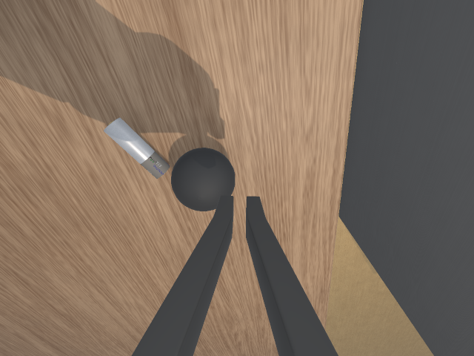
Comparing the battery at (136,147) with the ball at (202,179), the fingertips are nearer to the ball.
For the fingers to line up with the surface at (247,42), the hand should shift 5 millimetres right.
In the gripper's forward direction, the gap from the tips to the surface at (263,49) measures 110 millimetres.
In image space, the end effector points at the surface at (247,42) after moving up.
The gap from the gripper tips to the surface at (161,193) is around 161 millimetres.
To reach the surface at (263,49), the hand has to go right.
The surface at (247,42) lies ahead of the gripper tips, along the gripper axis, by 109 millimetres.
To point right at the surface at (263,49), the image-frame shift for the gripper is up.
